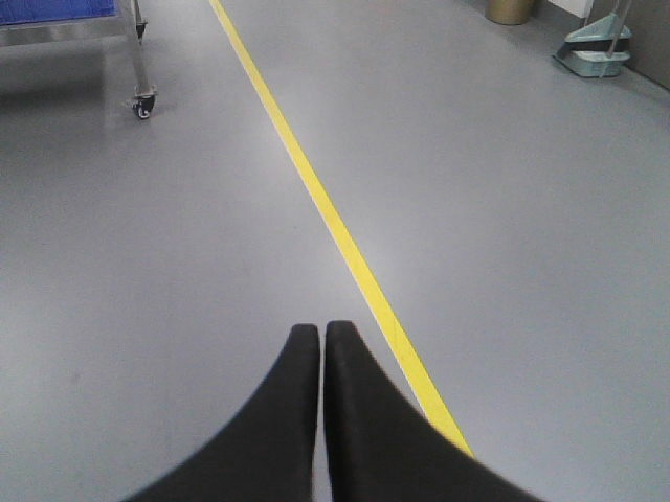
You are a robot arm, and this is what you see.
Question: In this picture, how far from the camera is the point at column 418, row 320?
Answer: Its depth is about 134.4 cm.

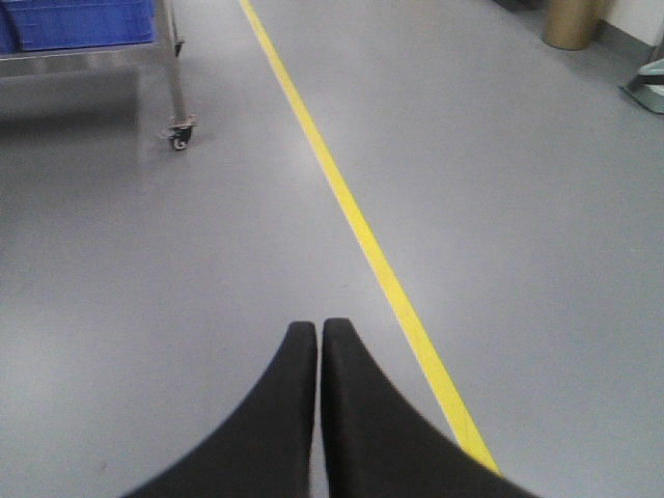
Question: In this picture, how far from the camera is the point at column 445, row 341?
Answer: Its depth is about 129.9 cm.

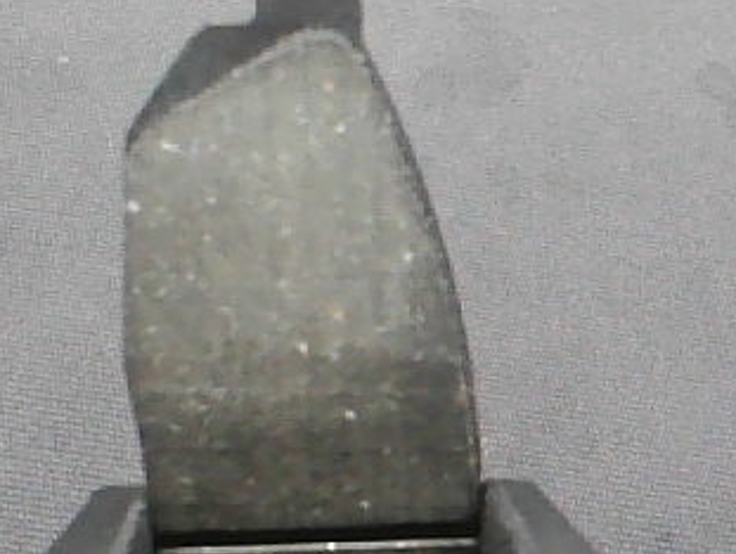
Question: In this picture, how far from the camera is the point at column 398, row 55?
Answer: Its depth is about 49.3 cm.

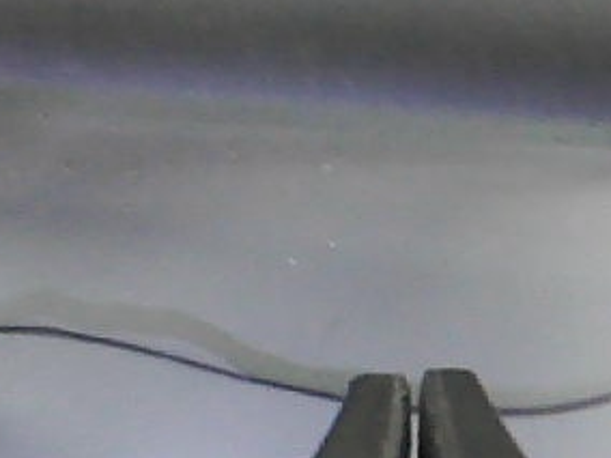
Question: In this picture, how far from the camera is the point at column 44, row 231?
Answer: Its depth is about 141.0 cm.

